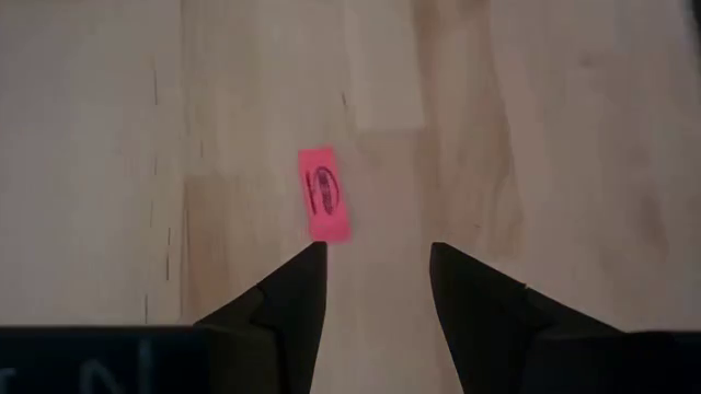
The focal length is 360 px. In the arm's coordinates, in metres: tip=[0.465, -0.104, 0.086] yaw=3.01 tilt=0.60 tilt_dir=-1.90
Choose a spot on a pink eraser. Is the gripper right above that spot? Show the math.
Pink eraser: at (330, 226)
Spot straight below the gripper: (351, 272)
Offset right in the picture ≈ -0.012 m
Offset up in the picture ≈ 0.025 m
Picture right, in the arm's axes = (cos(yaw), sin(yaw)) = (cos(3.01), sin(3.01)) = (-0.991, 0.131)
Picture up, in the arm's axes = (-sin(yaw), cos(yaw)) = (-0.131, -0.991)
Move = offset right * picture right + offset up * picture up = -0.012 * (-0.991, 0.131) + 0.025 * (-0.131, -0.991) = (0.009, -0.026) m
Target = tip + move = (0.465, -0.104) + (0.009, -0.026) = (0.474, -0.130) m
Distance to move = sqrt(0.009^2 + (-0.026)^2) = 0.028 m
Lined up (within 0.02 m)? 0.028 >= 0.02, so no
